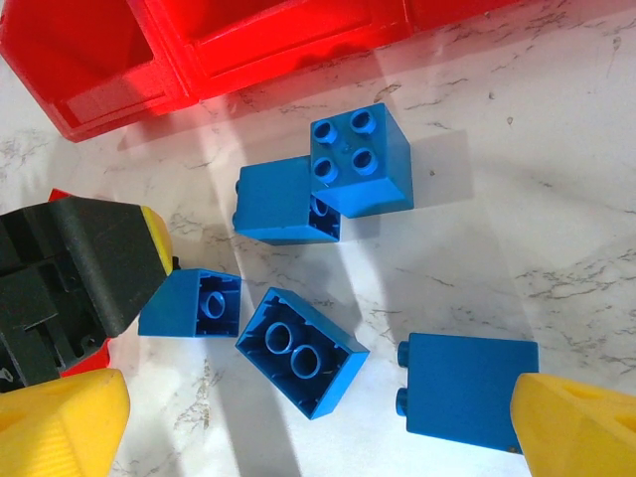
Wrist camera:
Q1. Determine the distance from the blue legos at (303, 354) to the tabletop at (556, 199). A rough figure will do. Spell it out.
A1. twelve centimetres

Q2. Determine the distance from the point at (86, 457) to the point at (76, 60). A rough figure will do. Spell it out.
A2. twenty-eight centimetres

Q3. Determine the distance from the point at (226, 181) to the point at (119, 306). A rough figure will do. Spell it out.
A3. ten centimetres

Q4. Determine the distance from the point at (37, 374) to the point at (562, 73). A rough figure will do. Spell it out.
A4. twenty-two centimetres

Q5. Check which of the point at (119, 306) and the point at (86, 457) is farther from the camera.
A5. the point at (119, 306)

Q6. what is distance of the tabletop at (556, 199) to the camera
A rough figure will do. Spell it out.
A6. fifteen centimetres

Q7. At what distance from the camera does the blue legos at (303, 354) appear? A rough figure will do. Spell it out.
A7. sixteen centimetres

